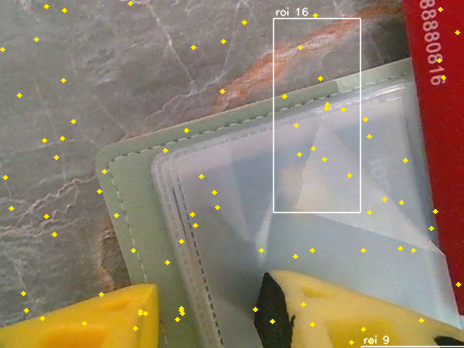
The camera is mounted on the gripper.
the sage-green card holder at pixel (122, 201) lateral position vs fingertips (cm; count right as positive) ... -2.1
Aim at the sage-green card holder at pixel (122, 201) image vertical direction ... up
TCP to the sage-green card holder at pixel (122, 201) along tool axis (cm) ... 1.2
